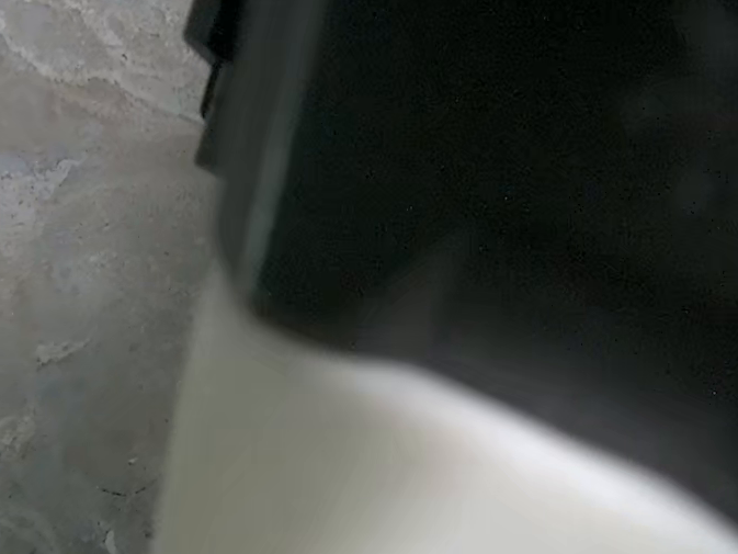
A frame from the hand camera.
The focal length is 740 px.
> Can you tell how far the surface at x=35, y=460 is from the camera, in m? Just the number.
0.275
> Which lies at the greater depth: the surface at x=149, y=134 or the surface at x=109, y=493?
surface at x=149, y=134
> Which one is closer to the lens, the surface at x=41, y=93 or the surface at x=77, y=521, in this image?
surface at x=77, y=521
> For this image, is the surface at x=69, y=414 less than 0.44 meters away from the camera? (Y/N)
Y
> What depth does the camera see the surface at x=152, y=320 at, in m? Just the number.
0.296
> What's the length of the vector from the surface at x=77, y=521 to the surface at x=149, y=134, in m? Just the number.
0.160
